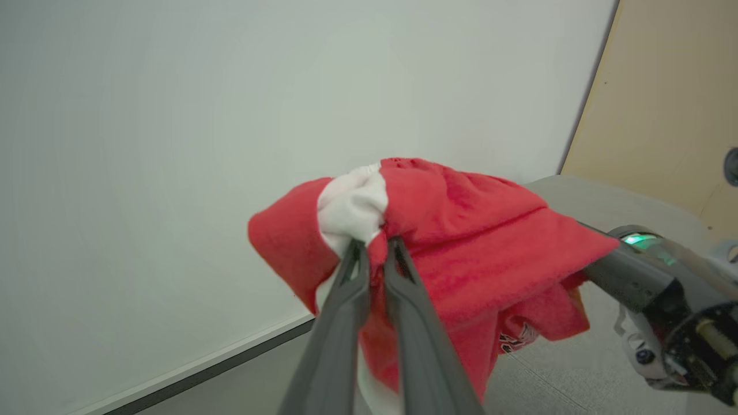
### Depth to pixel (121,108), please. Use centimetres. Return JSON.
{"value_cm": 38.2}

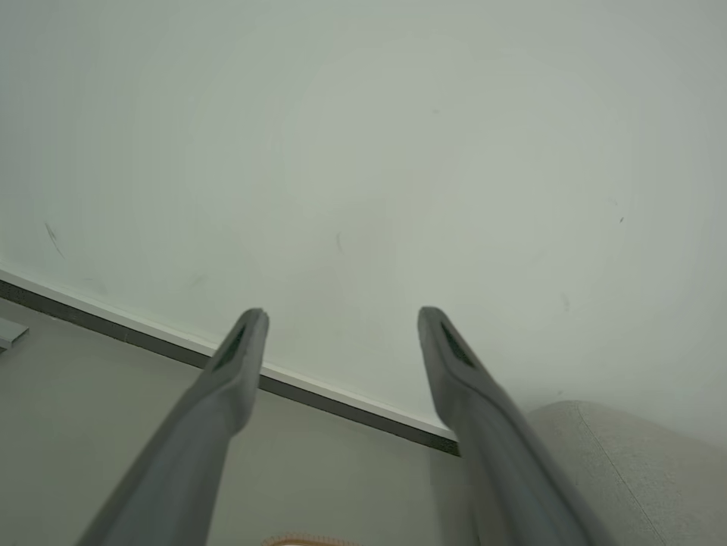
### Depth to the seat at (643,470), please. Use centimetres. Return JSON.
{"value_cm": 50.5}

